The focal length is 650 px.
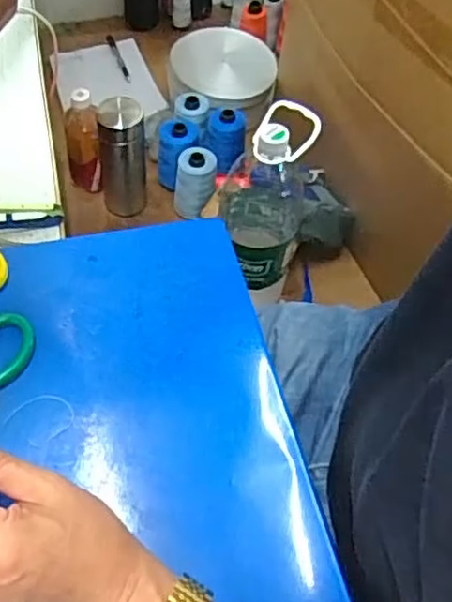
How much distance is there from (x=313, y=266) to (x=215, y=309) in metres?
0.575

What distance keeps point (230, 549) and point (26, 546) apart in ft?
0.465

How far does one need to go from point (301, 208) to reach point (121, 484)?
1.981ft

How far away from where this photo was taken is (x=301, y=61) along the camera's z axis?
3.230 ft

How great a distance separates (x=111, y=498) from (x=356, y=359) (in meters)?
0.268

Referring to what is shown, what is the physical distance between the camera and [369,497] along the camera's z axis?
40.7cm

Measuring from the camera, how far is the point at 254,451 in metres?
0.453

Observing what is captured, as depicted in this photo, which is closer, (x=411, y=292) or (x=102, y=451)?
(x=411, y=292)

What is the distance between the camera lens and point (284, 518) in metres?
0.430

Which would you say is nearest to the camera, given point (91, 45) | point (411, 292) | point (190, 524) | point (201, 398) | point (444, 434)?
point (444, 434)

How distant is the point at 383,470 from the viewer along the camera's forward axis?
1.278 ft

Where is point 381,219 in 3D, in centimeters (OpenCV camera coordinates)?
(21.0, -11.5, 94.6)

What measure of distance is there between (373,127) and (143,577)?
675 mm

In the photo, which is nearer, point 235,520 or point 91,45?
point 235,520

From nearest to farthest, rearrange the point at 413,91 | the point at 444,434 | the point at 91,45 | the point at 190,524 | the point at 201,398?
the point at 444,434 < the point at 190,524 < the point at 201,398 < the point at 413,91 < the point at 91,45

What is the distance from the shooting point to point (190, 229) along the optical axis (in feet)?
1.737

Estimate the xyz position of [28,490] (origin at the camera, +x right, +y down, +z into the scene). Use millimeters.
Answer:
(-110, 105, 352)

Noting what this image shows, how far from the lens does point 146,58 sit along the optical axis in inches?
52.02

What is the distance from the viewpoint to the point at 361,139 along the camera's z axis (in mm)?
907

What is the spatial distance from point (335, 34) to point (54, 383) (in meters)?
0.625

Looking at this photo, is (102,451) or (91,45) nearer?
(102,451)

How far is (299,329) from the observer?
0.635 metres

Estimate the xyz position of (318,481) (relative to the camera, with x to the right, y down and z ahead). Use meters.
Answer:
(0.068, 0.139, 0.529)
